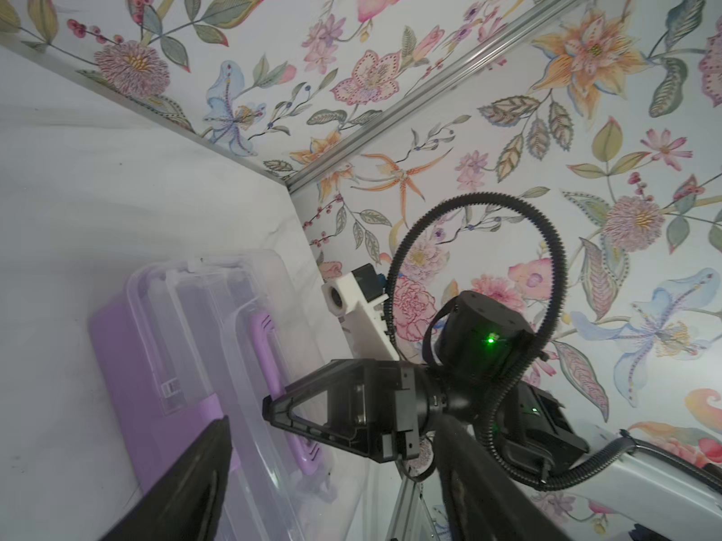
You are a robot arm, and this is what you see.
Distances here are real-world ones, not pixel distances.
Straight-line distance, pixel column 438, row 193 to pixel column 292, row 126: 0.37 m.
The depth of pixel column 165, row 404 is 0.21 m.
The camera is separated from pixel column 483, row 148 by 0.72 m.
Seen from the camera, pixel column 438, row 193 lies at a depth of 0.75 m.
